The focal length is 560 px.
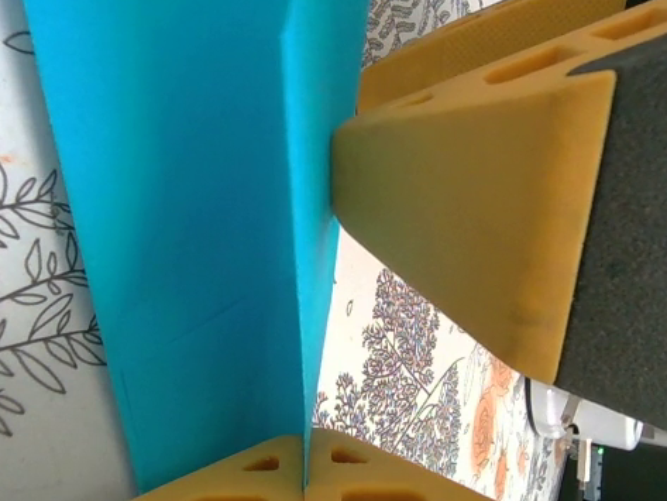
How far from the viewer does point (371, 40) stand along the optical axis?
0.137 meters

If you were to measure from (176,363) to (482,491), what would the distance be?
18.5 cm

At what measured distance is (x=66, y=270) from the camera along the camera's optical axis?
0.219 feet

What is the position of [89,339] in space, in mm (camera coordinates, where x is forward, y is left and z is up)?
(70, 32, -12)

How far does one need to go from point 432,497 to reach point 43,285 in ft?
0.177

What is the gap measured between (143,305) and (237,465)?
0.027m

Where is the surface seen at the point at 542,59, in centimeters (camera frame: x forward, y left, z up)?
(7.1, -2.6, 2.4)

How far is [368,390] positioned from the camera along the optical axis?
0.137m

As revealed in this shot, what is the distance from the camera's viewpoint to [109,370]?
71 millimetres

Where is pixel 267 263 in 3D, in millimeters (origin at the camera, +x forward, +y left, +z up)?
(73, 9, -2)

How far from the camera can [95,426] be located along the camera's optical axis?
0.070 meters

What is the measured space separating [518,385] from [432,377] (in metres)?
0.116

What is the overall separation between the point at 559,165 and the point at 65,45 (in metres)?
0.053

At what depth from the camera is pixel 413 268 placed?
2.95 inches

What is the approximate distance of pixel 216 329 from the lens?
7.5 centimetres

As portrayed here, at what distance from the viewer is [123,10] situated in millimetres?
60

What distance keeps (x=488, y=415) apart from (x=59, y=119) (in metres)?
0.208

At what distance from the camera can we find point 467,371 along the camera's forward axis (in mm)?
204
